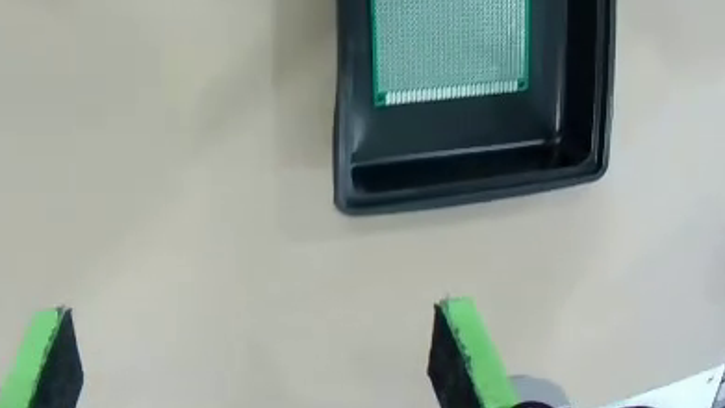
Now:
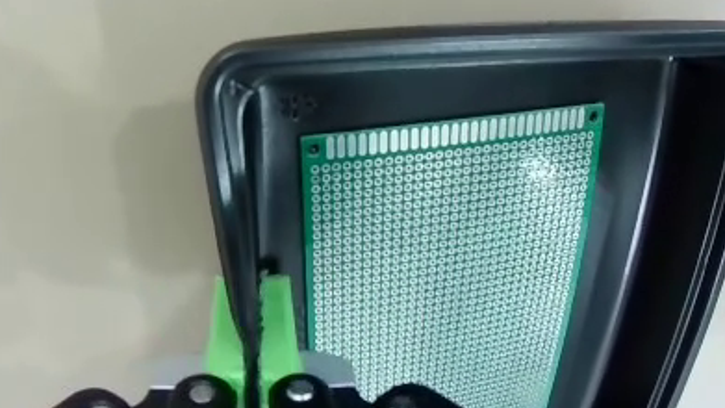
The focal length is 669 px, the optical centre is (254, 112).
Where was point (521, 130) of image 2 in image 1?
out of view
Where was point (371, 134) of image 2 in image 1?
out of view
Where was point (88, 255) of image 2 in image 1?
out of view
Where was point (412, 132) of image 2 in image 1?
out of view
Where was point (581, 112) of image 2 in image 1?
out of view
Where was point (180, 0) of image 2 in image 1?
out of view
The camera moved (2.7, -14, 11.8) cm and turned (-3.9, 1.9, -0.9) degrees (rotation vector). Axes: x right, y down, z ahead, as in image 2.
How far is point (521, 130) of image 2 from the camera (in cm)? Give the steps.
Same point in image 1: out of view, so can't triangulate
Estimated depth ≈ 15.6 cm
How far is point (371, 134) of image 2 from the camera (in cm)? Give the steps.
Same point in image 1: out of view, so can't triangulate
Estimated depth ≈ 15.1 cm
